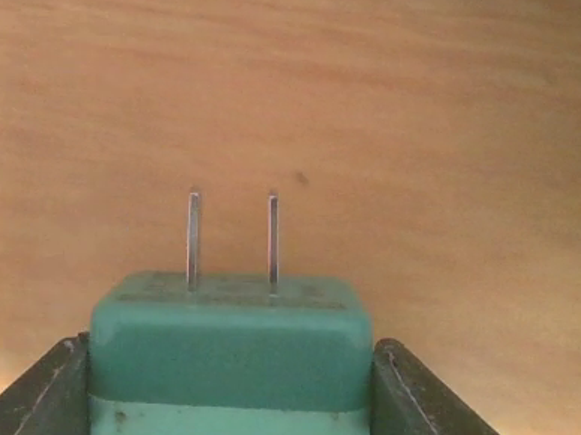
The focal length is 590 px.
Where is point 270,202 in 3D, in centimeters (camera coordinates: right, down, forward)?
(-0.4, -0.3, 11.5)

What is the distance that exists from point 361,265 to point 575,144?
1.80 inches

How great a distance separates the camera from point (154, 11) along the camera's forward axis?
11.0 centimetres

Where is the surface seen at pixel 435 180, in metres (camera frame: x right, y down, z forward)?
(0.027, -0.007, 0.115)

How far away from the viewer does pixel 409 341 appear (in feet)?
0.389

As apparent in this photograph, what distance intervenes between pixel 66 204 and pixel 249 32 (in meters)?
0.050

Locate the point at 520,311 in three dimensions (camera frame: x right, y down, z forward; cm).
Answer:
(4.3, 1.8, 11.8)

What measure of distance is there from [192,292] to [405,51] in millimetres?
60

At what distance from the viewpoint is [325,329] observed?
8.4 cm

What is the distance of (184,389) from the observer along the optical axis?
0.083 meters

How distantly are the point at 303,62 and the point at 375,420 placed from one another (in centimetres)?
6.4

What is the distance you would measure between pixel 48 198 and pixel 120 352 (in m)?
0.046

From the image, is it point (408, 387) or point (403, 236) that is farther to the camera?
point (403, 236)

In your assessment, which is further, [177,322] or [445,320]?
[445,320]

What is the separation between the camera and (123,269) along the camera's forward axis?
11.6 cm

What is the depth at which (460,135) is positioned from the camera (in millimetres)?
114

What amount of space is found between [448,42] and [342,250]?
4.4 cm

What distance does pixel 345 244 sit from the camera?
116mm

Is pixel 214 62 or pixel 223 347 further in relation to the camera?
pixel 214 62

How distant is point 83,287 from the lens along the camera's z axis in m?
0.116

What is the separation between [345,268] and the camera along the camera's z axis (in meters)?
0.117
